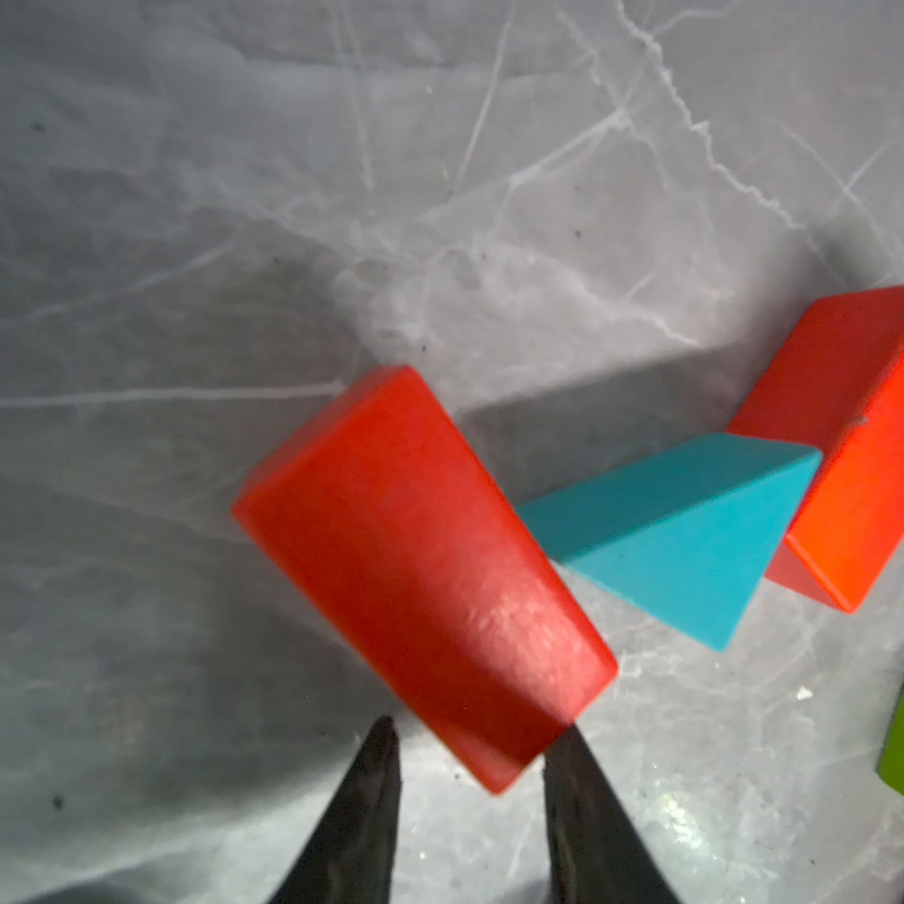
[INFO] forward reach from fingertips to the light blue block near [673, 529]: 0.7cm
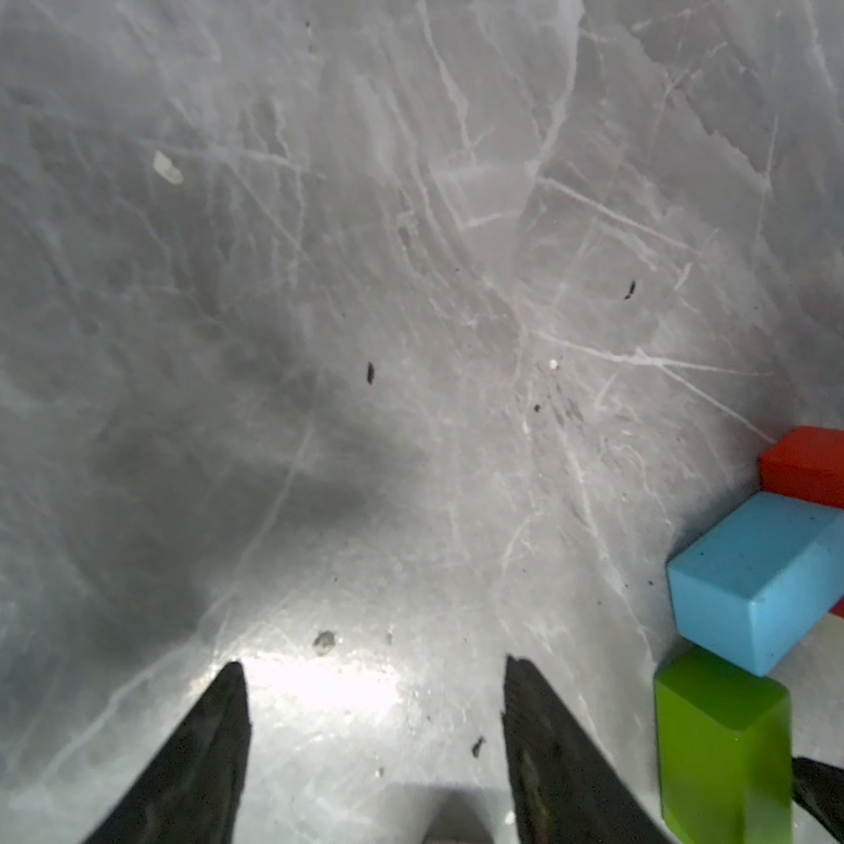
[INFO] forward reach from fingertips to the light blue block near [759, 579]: 5.2cm
